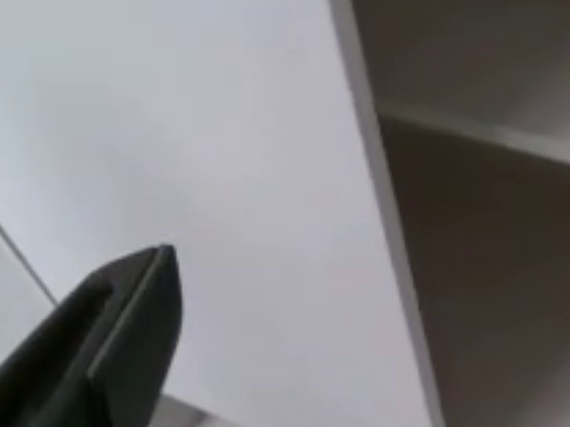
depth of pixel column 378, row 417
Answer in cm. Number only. 44.3
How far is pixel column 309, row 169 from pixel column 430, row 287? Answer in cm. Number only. 28.1
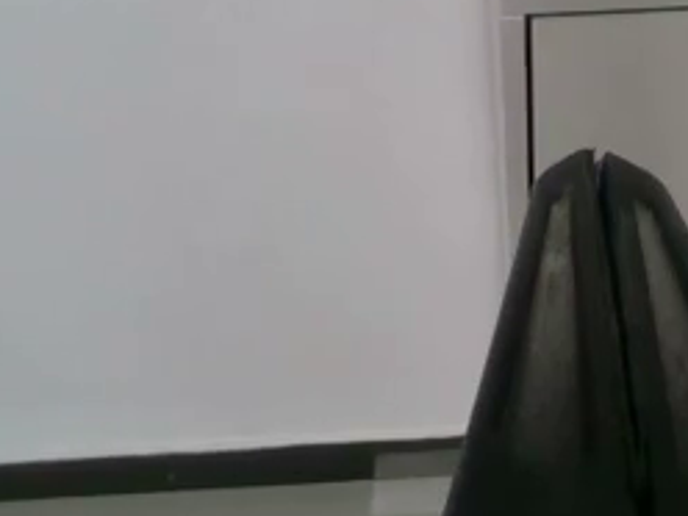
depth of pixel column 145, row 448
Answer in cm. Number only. 111.0
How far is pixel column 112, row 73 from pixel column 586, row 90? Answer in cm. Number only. 48.3
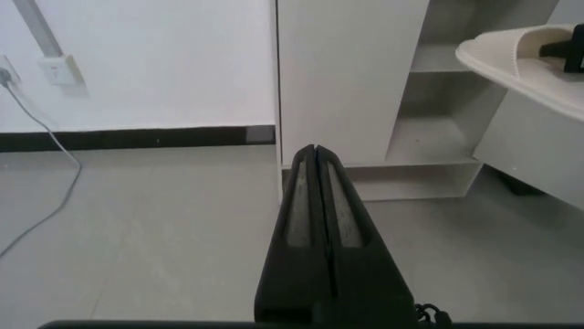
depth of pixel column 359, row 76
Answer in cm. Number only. 60.3
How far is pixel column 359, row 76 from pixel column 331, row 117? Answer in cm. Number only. 10.6
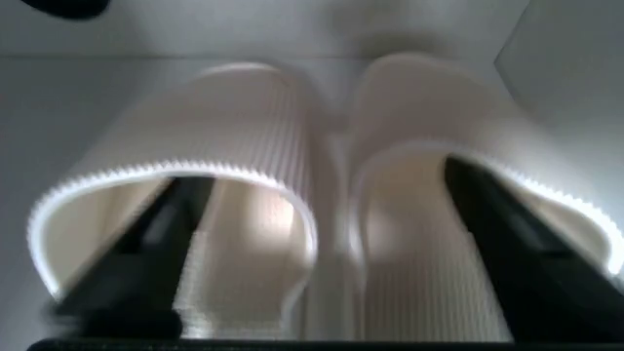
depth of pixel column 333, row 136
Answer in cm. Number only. 16.0
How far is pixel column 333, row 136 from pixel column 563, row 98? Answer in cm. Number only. 10.5
